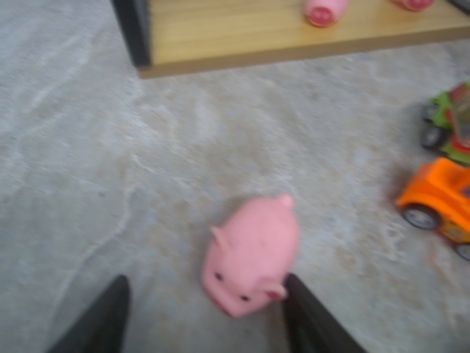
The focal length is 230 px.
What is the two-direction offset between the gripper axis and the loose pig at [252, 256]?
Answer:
Right by 18mm, then up by 17mm
